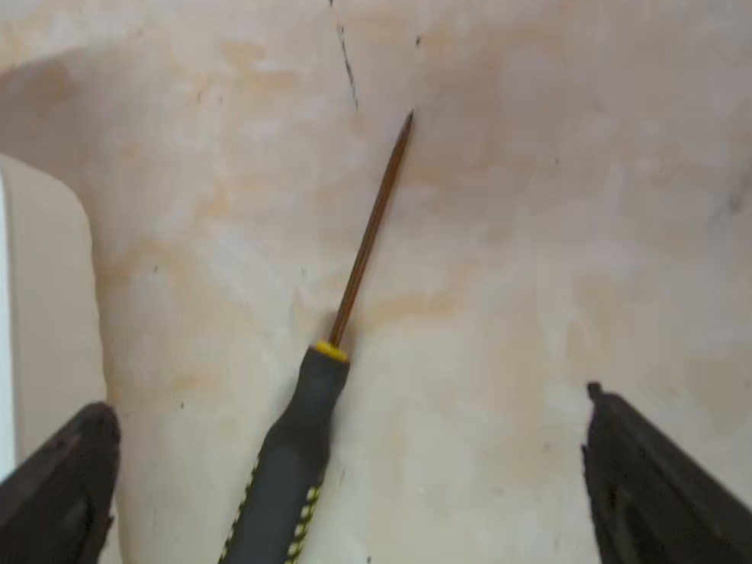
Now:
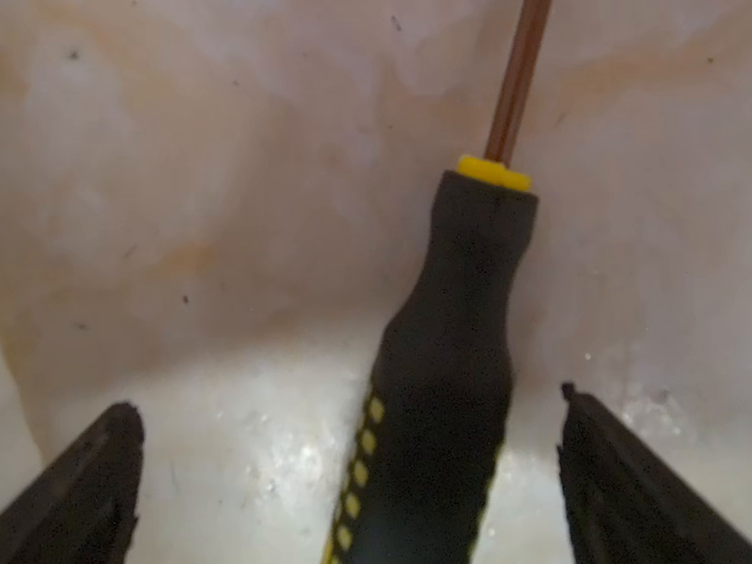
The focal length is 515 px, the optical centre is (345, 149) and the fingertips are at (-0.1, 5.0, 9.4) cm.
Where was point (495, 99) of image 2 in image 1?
[337, 312]
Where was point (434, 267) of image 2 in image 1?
[296, 394]
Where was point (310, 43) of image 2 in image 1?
[263, 276]
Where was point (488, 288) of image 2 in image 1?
[318, 407]
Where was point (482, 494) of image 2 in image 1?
[299, 531]
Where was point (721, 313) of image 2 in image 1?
[449, 445]
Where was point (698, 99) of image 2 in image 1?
[437, 324]
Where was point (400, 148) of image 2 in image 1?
[298, 333]
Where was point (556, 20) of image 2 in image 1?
[369, 277]
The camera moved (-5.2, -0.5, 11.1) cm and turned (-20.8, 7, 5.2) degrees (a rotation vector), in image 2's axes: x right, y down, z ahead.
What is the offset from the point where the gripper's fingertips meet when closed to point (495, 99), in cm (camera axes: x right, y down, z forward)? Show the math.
Same point in image 1: (337, 312)
Lens distortion: small
Corrected for the turn = (337, 312) rotated by (20.8, -7, -5.2) degrees = (281, 123)
Disparity in x = 281 - 495 = -214 px
Pixels from centre = 281 - 345 = -64 px
Depth = (focal length * move right - pixels from centre * move ahead) / disparity = (515 * (-5.2) - (-64) * 11.1) / (-214) = (-2678 - (-710.4)) / (-214) = -1967.6 / (-214) = 9.2 cm
Right of the camera = (x - centre x) * depth / focal length = (495 - 345) * 9.2 / 515 = 2.7 cm
Down from the camera = (y - centre y) * depth / focal length = (99 - 149) * 9.2 / 515 = -0.9 cm
Offset = (right, down, depth) - fingertips = (2.7, -0.9, 9.2) - (-0.1, 5.0, 9.4) = (2.8, -5.9, -0.2) cm
Between the fingers? no
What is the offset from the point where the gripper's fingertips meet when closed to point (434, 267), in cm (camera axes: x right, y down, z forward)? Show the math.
Same point in image 1: (296, 394)
Lens distortion: small
Corrected for the turn = (296, 394) rotated by (20.8, -7, -5.2) degrees = (251, 199)
Disparity in x = 251 - 434 = -183 px
Pixels from centre = 251 - 345 = -94 px
Depth = (focal length * move right - pixels from centre * move ahead) / disparity = (515 * (-5.2) - (-94) * 11.1) / (-183) = (-2678 - (-1043.4)) / (-183) = -1634.6 / (-183) = 8.9 cm
Right of the camera ~ 1.5 cm
Down from the camera ~ 1.9 cm
Offset = (right, down, depth) - fingertips = (1.5, 1.9, 8.9) - (-0.1, 5.0, 9.4) = (1.6, -3.1, -0.5) cm
Between the fingers? no
